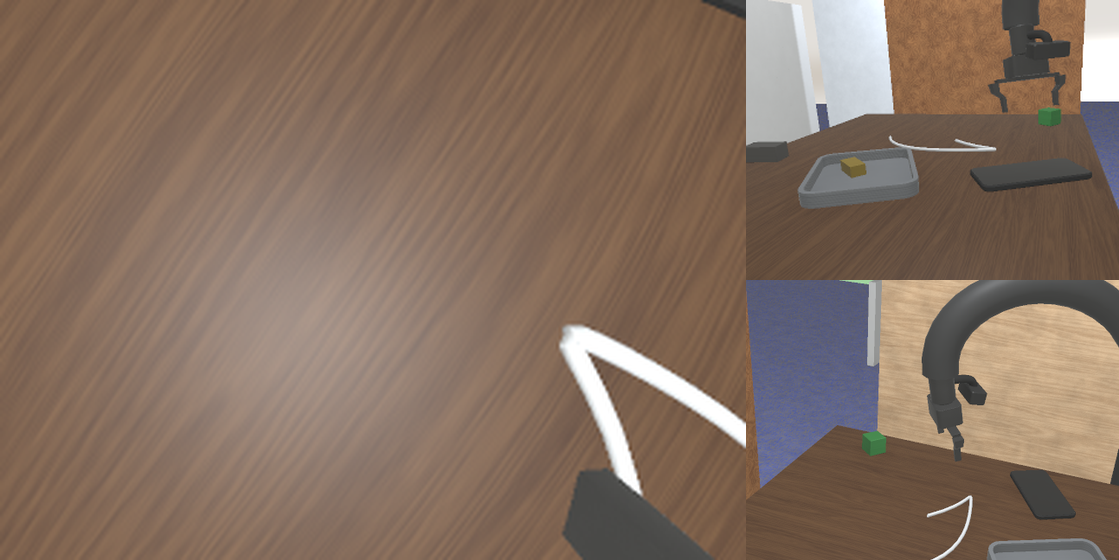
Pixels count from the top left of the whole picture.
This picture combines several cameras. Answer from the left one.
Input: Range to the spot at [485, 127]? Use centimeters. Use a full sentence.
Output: The spot at [485, 127] lies at roughly 15.6 cm from the camera.
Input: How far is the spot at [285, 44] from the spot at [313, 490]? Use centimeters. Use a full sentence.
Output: The segment joining the spot at [285, 44] and the spot at [313, 490] has a length of 9.6 cm.
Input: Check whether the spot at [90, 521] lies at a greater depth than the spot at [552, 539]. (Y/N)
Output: N
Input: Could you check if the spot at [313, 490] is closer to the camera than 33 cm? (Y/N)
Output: Y
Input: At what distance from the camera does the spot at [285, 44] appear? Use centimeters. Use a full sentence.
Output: The range from the camera to the spot at [285, 44] is 14.5 cm.
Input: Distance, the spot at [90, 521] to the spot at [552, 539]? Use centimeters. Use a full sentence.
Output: The real-world distance between the spot at [90, 521] and the spot at [552, 539] is approximately 11.1 cm.
